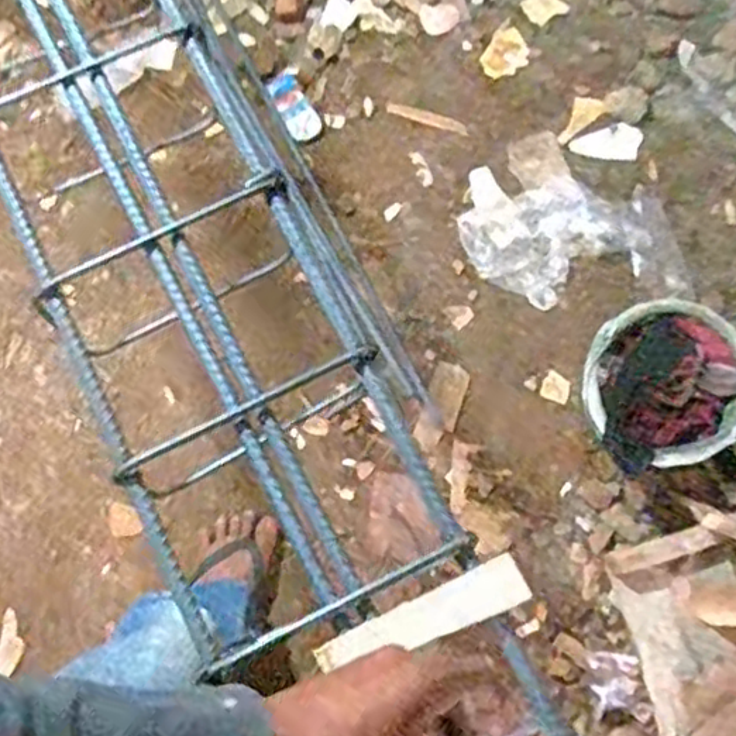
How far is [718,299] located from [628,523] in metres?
0.433

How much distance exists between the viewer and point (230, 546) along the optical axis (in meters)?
1.290

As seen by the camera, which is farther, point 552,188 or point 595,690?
point 552,188

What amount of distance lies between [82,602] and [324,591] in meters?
0.835

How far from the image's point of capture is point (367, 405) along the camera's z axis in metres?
1.394

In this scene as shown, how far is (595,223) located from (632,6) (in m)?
0.467

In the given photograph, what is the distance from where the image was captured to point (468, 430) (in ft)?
4.658

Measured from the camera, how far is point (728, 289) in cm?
152.2

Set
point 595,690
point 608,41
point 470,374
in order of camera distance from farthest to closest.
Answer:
point 608,41, point 470,374, point 595,690

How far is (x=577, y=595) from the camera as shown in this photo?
1.344m

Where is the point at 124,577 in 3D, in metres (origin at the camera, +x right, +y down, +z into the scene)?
(-0.371, 0.319, 1.295)

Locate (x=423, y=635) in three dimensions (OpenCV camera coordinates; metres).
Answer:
(0.036, 0.174, 0.562)

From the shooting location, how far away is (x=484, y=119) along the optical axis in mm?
1582

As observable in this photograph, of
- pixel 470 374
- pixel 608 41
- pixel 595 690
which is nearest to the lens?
pixel 595 690

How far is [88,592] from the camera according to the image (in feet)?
4.233

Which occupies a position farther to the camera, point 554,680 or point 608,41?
point 608,41

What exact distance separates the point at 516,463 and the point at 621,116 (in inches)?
26.71

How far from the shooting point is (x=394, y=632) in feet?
1.848

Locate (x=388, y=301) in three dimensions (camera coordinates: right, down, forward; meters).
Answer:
(0.034, -0.114, 1.484)

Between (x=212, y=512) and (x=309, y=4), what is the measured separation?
36.63 inches

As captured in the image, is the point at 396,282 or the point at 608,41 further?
the point at 608,41

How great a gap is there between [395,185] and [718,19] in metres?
0.703

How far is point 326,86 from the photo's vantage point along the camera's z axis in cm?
156.2
